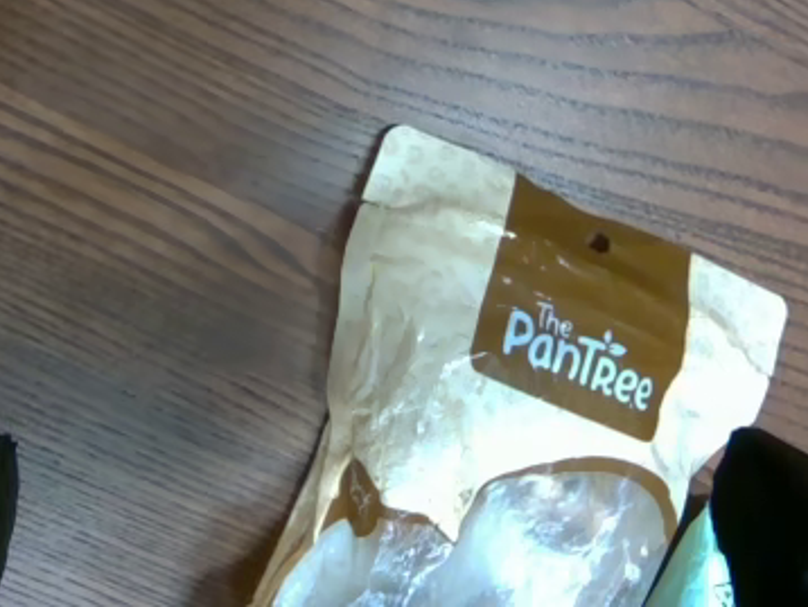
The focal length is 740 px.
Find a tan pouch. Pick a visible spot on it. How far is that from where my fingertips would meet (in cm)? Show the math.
Where the fingertips would meet: at (346, 462), depth ≈ 9.5 cm
Tan pouch: at (556, 350), depth ≈ 21.6 cm
Forward = object depth - fingertip depth = 21.6 - 9.5 = 12.1 cm
Right of the fingertips ≈ 6.1 cm
Down from the fingertips ≈ 1.0 cm
Straight-line distance = √(forward² + right² + down²) = √(12.1² + 6.1² + 1.0²) = 13.6 cm
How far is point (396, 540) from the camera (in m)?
0.211
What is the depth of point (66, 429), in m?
0.234
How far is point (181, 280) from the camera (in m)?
0.234
